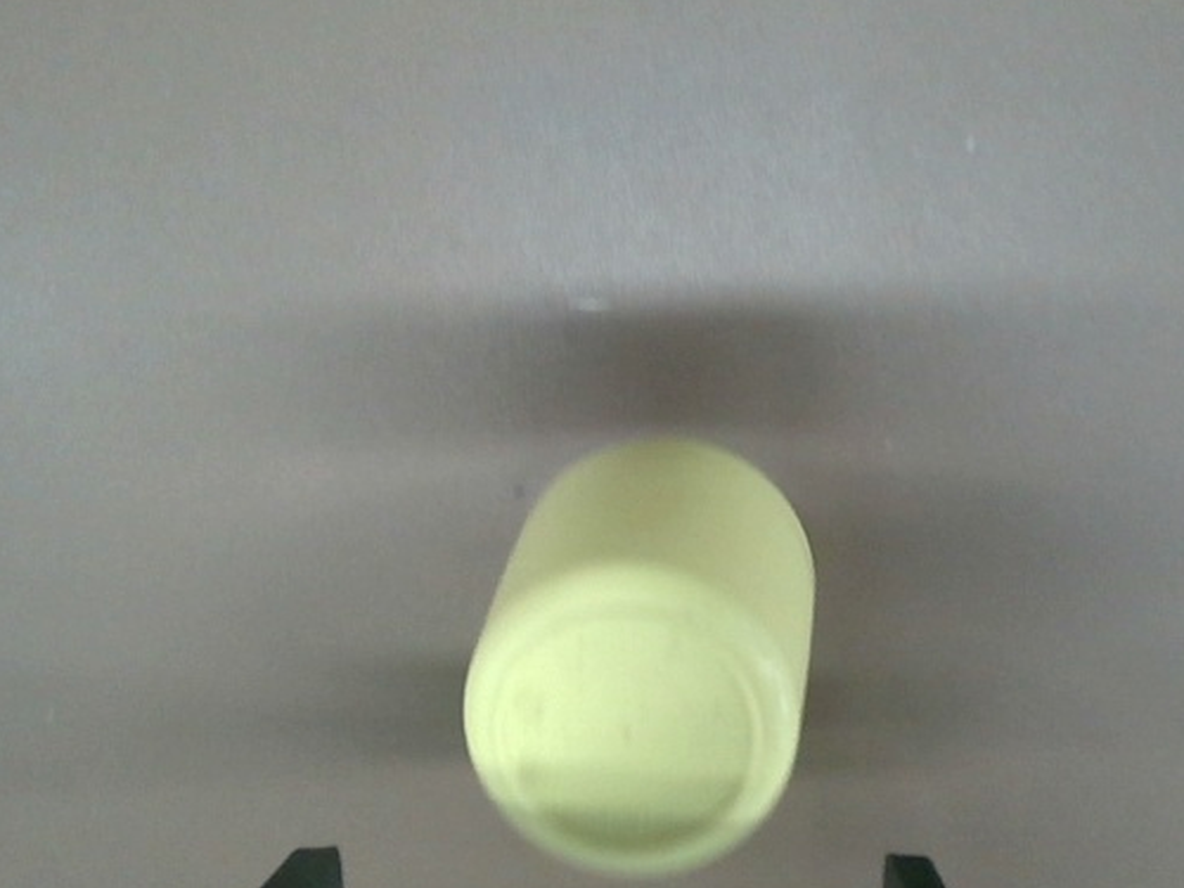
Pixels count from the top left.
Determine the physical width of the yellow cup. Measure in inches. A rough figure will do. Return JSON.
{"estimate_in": 2}
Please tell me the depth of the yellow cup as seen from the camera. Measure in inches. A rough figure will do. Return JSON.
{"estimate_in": 6}
